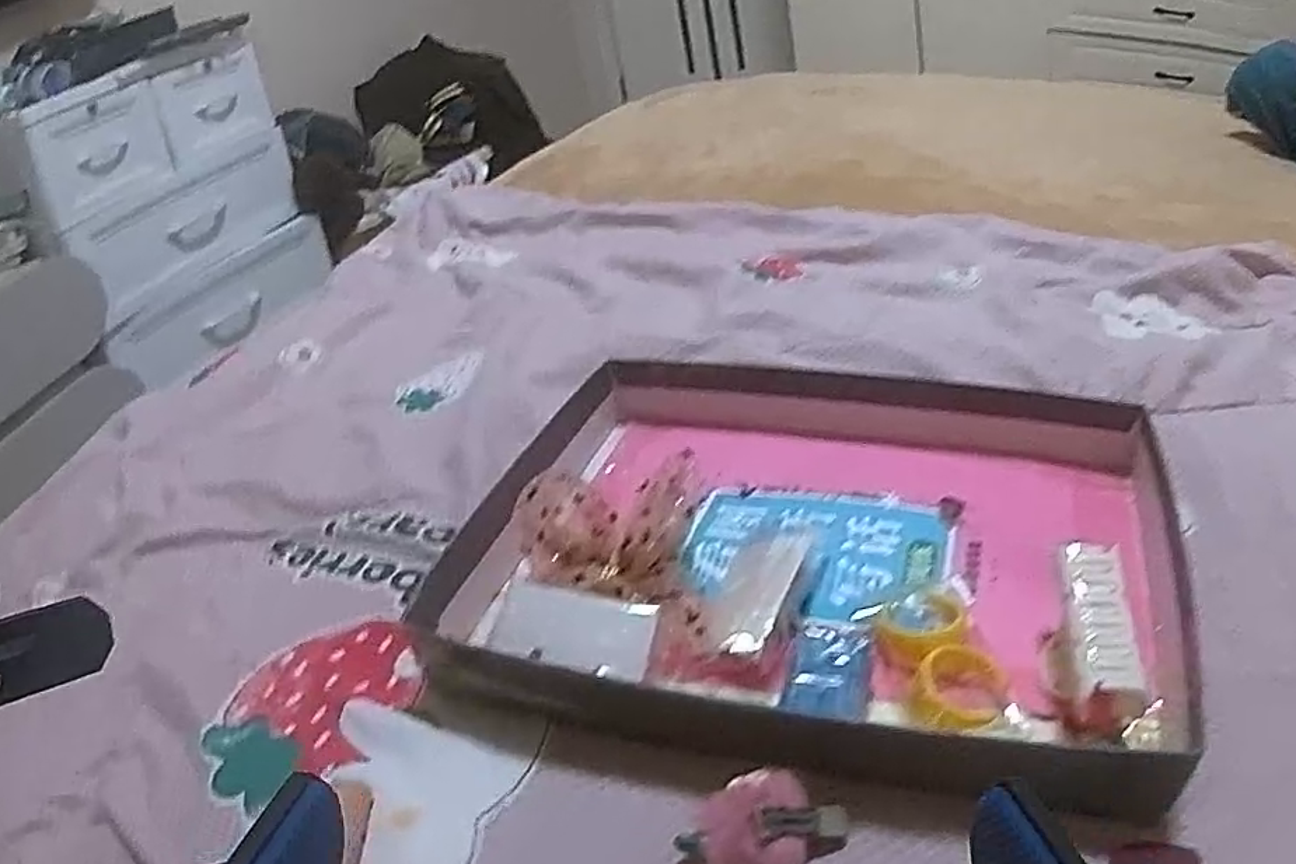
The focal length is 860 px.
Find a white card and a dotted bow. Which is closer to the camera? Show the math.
White card: pixel (573, 628), depth ≈ 33.7 cm
Dotted bow: pixel (594, 523), depth ≈ 37.7 cm
Depths: 33.7 < 37.7
Closer: white card
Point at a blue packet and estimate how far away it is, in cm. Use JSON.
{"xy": [828, 668], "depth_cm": 30.1}
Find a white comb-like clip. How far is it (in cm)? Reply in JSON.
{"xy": [1099, 621], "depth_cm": 28.3}
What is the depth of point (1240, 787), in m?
0.251
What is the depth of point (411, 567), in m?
0.416
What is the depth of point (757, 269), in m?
0.622
